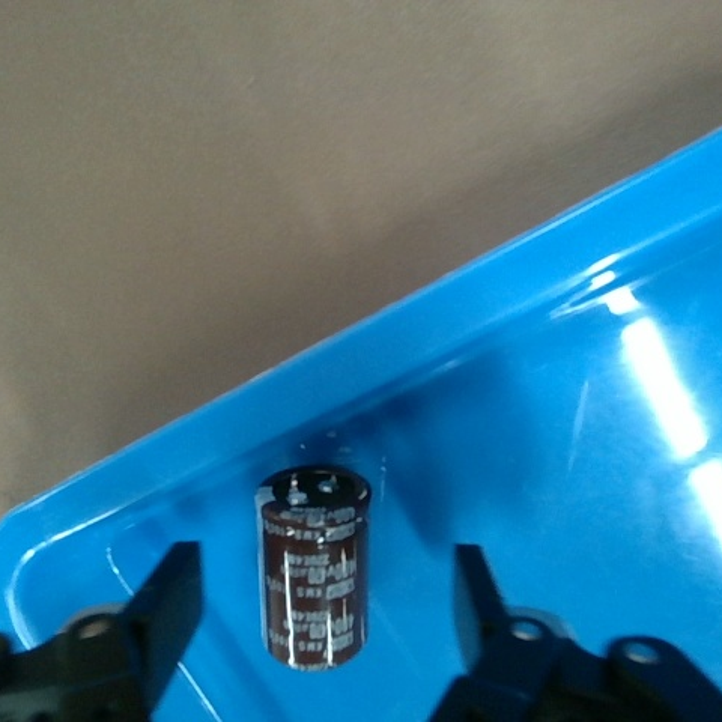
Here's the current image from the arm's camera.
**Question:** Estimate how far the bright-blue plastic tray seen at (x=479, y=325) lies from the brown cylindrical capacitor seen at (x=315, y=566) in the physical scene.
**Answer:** 7 cm.

